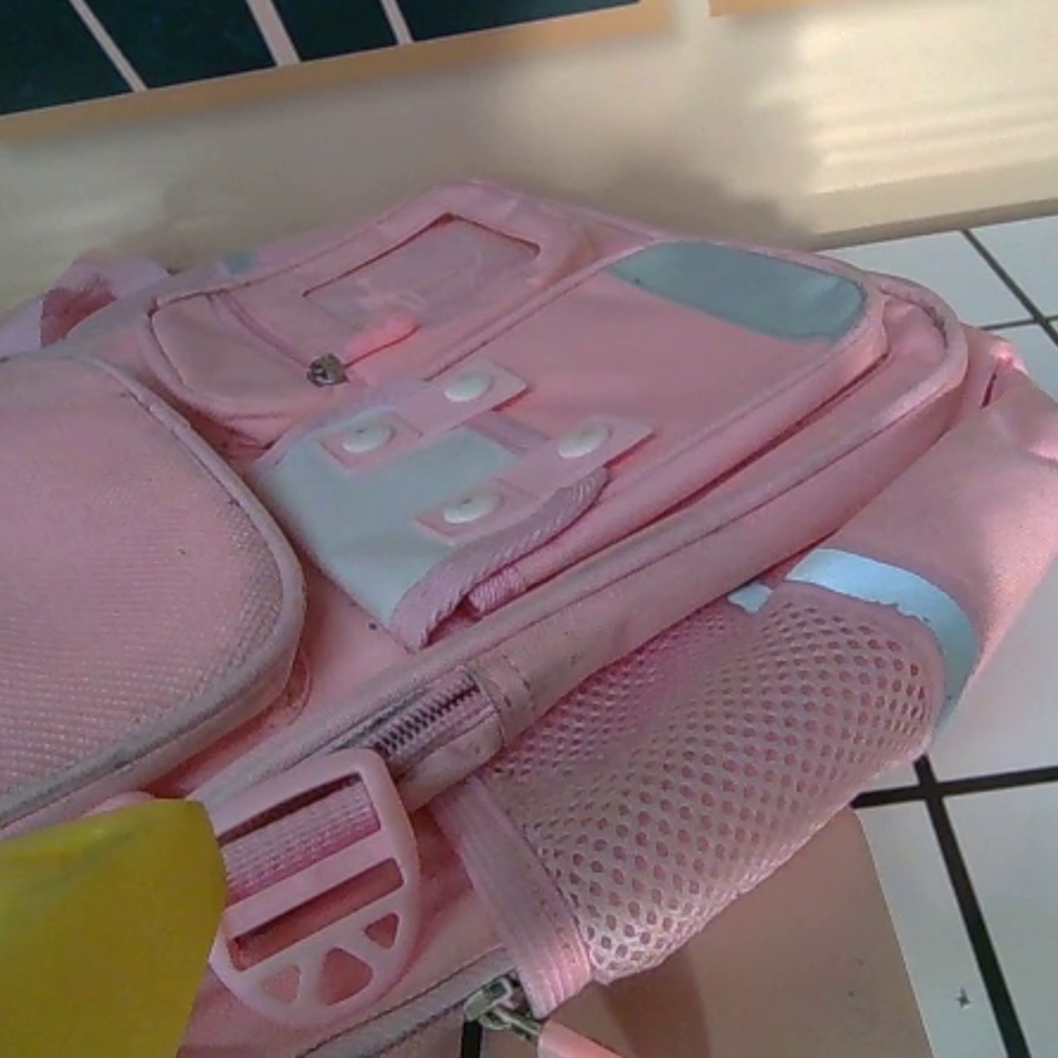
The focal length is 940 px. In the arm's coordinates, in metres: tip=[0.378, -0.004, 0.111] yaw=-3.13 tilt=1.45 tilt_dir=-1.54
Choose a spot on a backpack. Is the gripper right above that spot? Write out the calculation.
Backpack: at (519, 548)
Where the gripper would land: (716, 1033)
Gap right in the image ≈ -0.037 m
Gap up in the image ≈ 0.102 m
Image right, in the arm's axes = (cos(yaw), sin(yaw)) = (cos(-3.13), sin(-3.13)) = (-1.000, -0.012)
Image up, in the arm's axes = (-sin(yaw), cos(yaw)) = (0.012, -1.000)
Move = gap right × image right + gap up × image up = -0.037 × (-1.000, -0.012) + 0.102 × (0.012, -1.000) = (0.038, -0.102) m
New position = tip + move = (0.378, -0.004) + (0.038, -0.102) = (0.416, -0.106) m
Distance to move = √(0.038² + (-0.102)²) = 0.109 m
Lined up (within 0.02 m)? 0.109 ≥ 0.02, so no
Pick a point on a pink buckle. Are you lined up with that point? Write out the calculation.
Pink buckle: at (303, 980)
Where the gripper would land: (716, 1033)
Gap right in the image ≈ -0.066 m
Gap up in the image ≈ 0.021 m
Image right, in the arm's axes = (cos(yaw), sin(yaw)) = (cos(-3.13), sin(-3.13)) = (-1.000, -0.012)
Image up, in the arm's axes = (-sin(yaw), cos(yaw)) = (0.012, -1.000)
Move = gap right × image right + gap up × image up = -0.066 × (-1.000, -0.012) + 0.021 × (0.012, -1.000) = (0.066, -0.020) m
New position = tip + move = (0.378, -0.004) + (0.066, -0.020) = (0.444, -0.024) m
Distance to move = √(0.066² + (-0.020)²) = 0.069 m
Lined up (within 0.02 m)? 0.069 ≥ 0.02, so no
